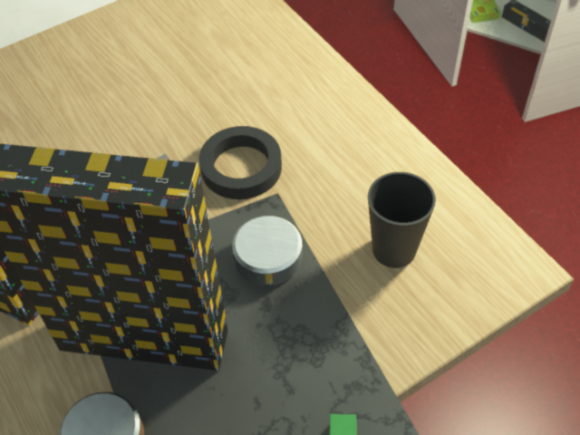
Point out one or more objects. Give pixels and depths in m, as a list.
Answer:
- cup [400, 207]: 0.982 m
- box [114, 254]: 0.741 m

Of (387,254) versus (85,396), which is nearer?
(85,396)

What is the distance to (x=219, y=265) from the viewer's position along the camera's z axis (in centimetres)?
99.7

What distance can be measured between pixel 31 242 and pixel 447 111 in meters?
1.589

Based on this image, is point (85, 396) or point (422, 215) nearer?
point (85, 396)

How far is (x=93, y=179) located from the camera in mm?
689

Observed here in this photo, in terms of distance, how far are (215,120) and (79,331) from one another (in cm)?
39.2

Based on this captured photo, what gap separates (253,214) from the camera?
3.424 feet

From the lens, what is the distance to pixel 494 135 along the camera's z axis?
2.102m

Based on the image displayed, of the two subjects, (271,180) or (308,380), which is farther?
(271,180)

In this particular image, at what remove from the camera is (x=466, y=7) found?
199.6 centimetres

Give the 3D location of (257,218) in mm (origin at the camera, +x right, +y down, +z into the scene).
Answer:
(-40, 2, 995)

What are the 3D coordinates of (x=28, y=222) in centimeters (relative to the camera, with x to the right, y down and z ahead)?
(-23.4, 0.4, 71.9)

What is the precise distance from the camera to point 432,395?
1.675 m

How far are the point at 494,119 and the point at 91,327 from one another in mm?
1525

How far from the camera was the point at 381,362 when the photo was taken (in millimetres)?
914

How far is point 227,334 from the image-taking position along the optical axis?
0.938 meters

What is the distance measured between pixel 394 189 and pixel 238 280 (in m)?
0.219
